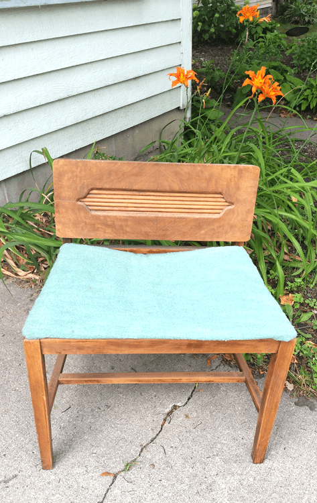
Q1. How far does the camera sit from the wooden vanity chair in meters?
A1. 1.2 m

Q2. What's the camera depth reading for the teal seat cushion in meters?
A2. 1.2 m

Q3. Which is closest to the camera between the chair backrest and the chair leg located at x=39, y=399?
A3. The chair leg

Q4. What's the depth to the surface at x=250, y=182 in meters?
A4. 1.3 m

Q5. please estimate depth for the surface at x=59, y=174
[meters]
A5. 1.3 m

Q6. Could you figure out which of the surface at x=246, y=295 and the ribbed slat detail is farther away?
A6. The ribbed slat detail

